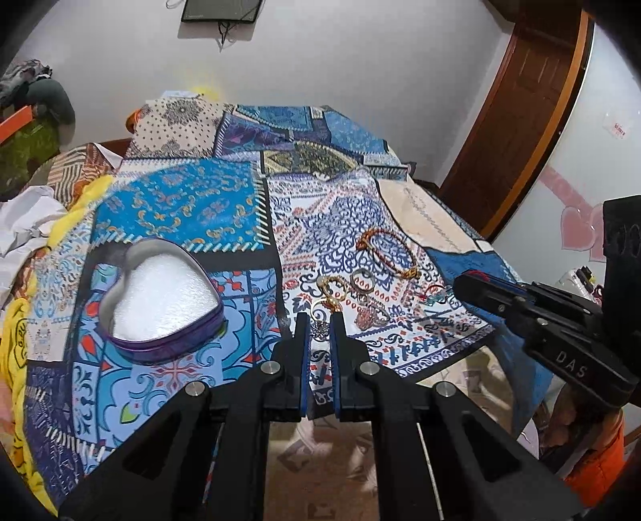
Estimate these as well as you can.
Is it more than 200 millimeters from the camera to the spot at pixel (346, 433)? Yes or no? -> no
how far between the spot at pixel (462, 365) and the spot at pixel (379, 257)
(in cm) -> Just about 12.1 centimeters.
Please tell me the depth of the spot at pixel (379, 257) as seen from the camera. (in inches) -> Its depth is about 8.8 inches.
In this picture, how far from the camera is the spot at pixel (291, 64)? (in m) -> 1.085 meters, roughly.
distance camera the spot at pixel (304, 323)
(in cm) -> Depth: 11.2 centimeters.
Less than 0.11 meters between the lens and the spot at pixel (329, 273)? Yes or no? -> no
